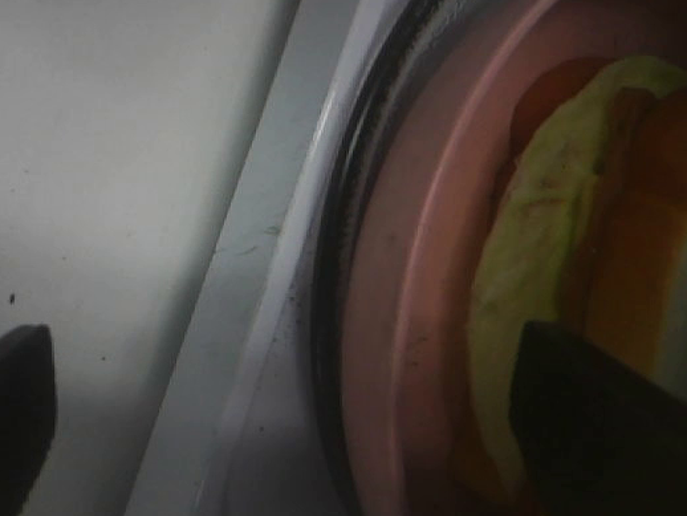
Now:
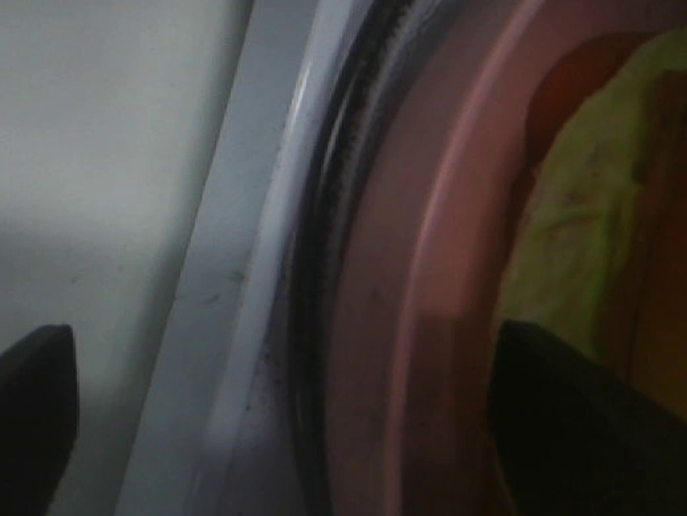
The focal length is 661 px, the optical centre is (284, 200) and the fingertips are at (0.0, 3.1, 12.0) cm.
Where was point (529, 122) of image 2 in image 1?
[514, 123]
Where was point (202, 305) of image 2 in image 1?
[241, 255]
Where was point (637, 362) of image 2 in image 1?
[589, 319]
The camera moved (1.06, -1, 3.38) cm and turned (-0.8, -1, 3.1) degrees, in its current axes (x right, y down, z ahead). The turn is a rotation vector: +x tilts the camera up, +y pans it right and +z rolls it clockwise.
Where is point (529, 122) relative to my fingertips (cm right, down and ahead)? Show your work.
Same point in image 1: (514, 123)
Lens distortion: small
With the camera's turn undone = (514, 123) rotated by (0.8, 1, -3.1) degrees = (523, 100)
Parallax in y = 100 − 122 = -22 px
Pixels from centre = 100 − 200 = -100 px
Depth = (focal length × move down − pixels from centre × move ahead) ÷ parallax = (661 × (-1) − (-100) × 3.38) ÷ (-22) = (-661 − (-338)) ÷ (-22) = -323 ÷ (-22) = 14.7 cm
Right of the camera = (x − centre x) × depth ÷ focal length = (529 − 284) × 14.7 ÷ 661 = 5.4 cm
Down from the camera = (y − centre y) × depth ÷ focal length = (122 − 200) × 14.7 ÷ 661 = -1.7 cm
From the fingertips = (right, down, depth) − fingertips = (5.4, -1.7, 14.7) − (0.0, 3.1, 12.0) = (5.4, -4.8, 2.7) cm
Would the fingertips close on that exact spot? no
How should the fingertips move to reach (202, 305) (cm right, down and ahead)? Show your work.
Same point in image 1: (241, 255)
Lens distortion: small
With the camera's turn undone = (241, 255) rotated by (0.8, 1, -3.1) degrees = (255, 248)
Parallax in y = 248 − 305 = -57 px
Pixels from centre = 248 − 200 = 48 px
Depth = (focal length × move down − pixels from centre × move ahead) ÷ parallax = (661 × (-1) − 48 × 3.38) ÷ (-57) = (-661 − 162.24) ÷ (-57) = -823.24 ÷ (-57) = 14.4 cm
Right of the camera = (x − centre x) × depth ÷ focal length = (202 − 284) × 14.4 ÷ 661 = -1.8 cm
Down from the camera = (y − centre y) × depth ÷ focal length = (305 − 200) × 14.4 ÷ 661 = 2.3 cm
From the fingertips = (right, down, depth) − fingertips = (-1.8, 2.3, 14.4) − (0.0, 3.1, 12.0) = (-1.8, -0.8, 2.4) cm
Would the fingertips close on that exact spot? no
